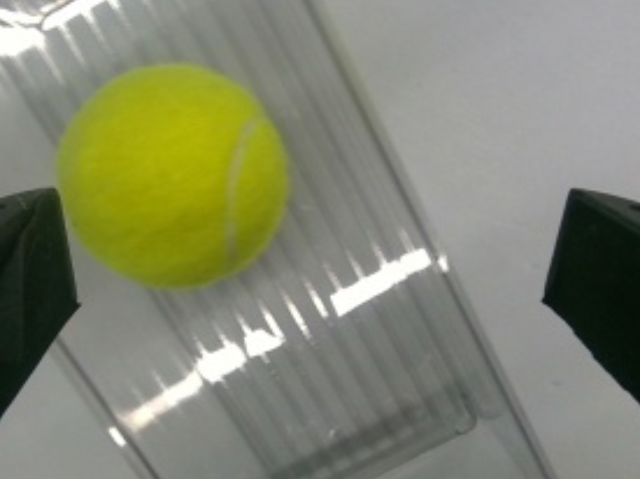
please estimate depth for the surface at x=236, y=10 About 18.0 cm.
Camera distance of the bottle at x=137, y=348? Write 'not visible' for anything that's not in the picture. not visible
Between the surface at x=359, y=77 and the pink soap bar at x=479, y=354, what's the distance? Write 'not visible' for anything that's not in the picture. not visible
